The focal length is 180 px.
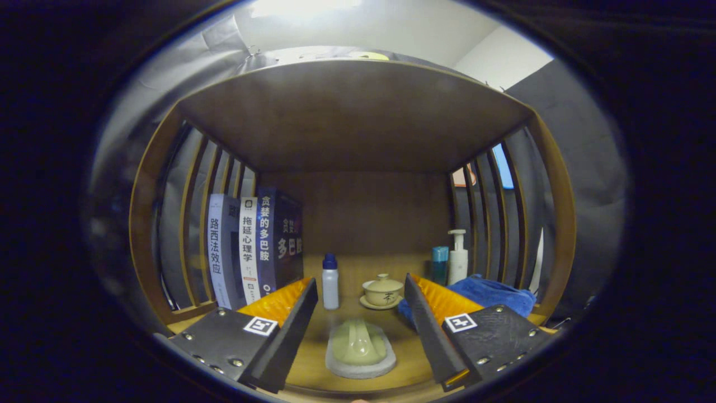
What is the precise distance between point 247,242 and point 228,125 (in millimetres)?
230

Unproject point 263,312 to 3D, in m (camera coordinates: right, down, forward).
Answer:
(-0.058, 0.069, 0.078)

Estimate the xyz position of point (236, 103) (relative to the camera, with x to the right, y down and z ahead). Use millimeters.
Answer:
(-176, -171, 166)

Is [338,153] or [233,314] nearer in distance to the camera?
[233,314]

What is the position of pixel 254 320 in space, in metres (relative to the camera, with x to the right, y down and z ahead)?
(-0.054, 0.064, 0.062)

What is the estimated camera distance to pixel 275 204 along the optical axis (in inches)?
10.98

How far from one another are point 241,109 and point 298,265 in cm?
36.5

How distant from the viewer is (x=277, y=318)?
0.075 metres

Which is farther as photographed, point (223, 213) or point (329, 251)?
point (329, 251)

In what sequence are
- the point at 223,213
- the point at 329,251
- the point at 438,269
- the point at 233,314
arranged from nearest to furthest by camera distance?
1. the point at 233,314
2. the point at 223,213
3. the point at 438,269
4. the point at 329,251

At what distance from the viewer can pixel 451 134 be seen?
0.275 metres

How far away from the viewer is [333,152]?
35.9 cm

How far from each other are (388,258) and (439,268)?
0.129 metres

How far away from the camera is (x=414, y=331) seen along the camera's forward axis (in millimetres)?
216

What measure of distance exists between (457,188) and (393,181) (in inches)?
6.98

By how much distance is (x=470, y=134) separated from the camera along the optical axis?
264 mm

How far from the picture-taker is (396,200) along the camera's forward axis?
0.459 meters

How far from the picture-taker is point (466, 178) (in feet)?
1.266

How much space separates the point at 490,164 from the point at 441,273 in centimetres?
28.9

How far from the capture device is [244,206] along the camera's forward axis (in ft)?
0.877

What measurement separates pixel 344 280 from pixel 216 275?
290 mm

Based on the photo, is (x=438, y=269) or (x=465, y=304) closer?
(x=465, y=304)

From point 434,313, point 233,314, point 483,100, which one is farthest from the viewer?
point 483,100
